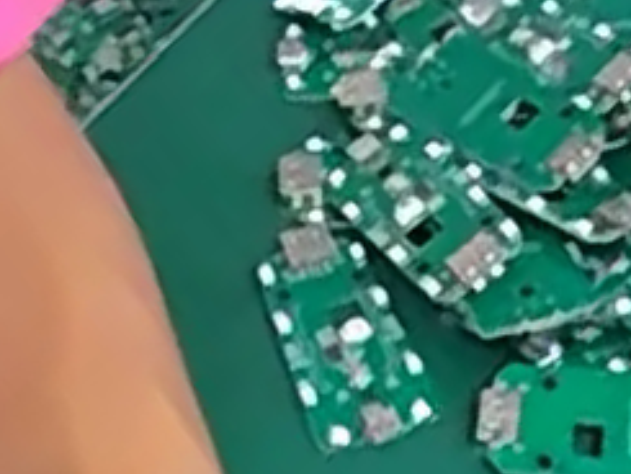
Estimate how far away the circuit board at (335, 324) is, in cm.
40.9
